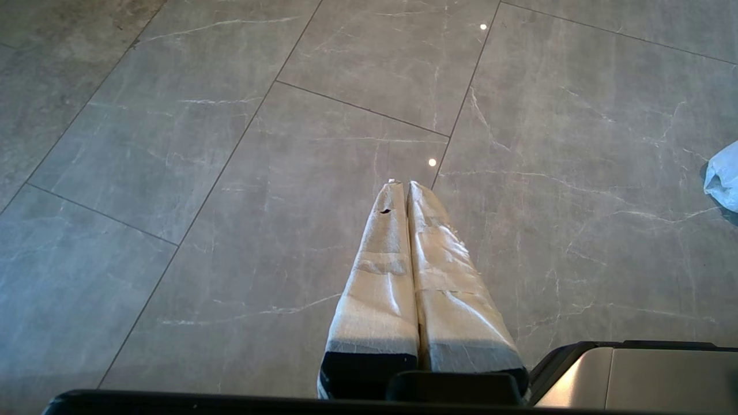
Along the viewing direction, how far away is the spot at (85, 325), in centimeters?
~68.1 cm.
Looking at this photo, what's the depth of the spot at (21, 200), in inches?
~30.3 in.
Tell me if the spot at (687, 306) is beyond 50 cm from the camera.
Yes.
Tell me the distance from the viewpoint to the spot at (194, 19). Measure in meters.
~0.934 m.
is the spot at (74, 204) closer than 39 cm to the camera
No.
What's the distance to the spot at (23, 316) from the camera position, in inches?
~27.1 in.
